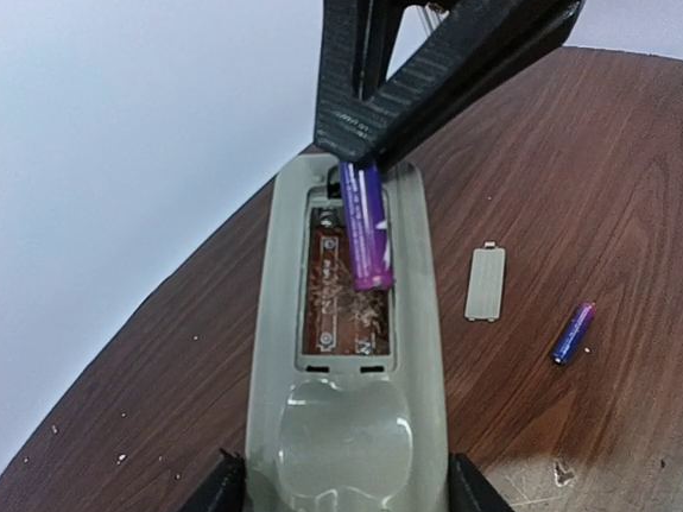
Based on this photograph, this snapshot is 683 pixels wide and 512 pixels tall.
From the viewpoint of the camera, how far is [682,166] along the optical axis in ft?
0.832

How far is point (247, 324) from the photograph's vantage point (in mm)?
344

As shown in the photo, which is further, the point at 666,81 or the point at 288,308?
the point at 666,81

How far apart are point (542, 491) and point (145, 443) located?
1.021 ft

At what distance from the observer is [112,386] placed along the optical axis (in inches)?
14.54

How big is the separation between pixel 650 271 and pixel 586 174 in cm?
11.6

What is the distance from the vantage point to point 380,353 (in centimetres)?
9.5

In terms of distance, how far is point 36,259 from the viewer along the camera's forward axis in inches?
14.69

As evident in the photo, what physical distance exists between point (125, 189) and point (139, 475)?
31.9 centimetres

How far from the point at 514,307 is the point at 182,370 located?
0.289 m

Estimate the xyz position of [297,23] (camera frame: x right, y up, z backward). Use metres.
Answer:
(-0.062, 0.331, -0.501)

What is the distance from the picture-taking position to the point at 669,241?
0.221m

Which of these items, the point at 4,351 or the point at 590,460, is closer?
the point at 590,460

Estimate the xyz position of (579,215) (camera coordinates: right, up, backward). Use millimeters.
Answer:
(186, 33, -274)

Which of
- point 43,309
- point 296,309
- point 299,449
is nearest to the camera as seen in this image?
point 299,449

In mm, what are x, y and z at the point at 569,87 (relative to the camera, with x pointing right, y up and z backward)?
(271, 203, -394)

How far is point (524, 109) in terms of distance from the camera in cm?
39.7

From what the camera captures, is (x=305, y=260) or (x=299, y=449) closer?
(x=299, y=449)

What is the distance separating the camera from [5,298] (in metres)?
0.355

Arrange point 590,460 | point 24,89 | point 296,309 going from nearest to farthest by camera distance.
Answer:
1. point 296,309
2. point 590,460
3. point 24,89

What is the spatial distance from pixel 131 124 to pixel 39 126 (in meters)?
0.111

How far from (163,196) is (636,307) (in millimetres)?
495

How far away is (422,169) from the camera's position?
0.396 m
